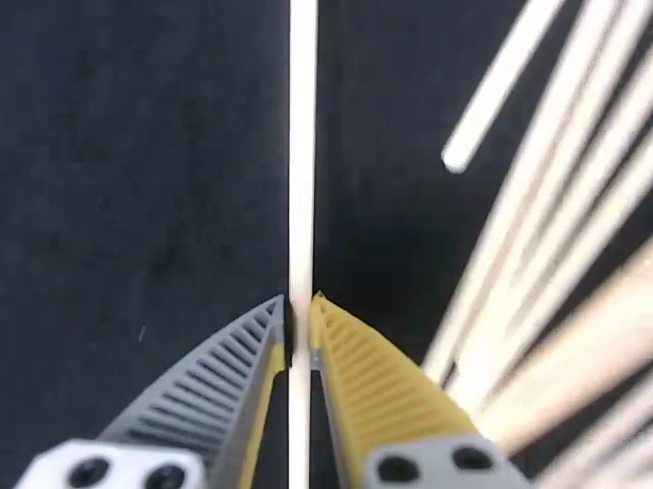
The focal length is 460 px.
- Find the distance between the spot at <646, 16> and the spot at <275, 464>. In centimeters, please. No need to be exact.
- About 17 centimeters
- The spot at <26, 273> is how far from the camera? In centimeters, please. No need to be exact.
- About 13 centimeters
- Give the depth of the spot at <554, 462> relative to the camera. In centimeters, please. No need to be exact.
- About 16 centimeters
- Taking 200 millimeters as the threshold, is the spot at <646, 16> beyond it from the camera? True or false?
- False
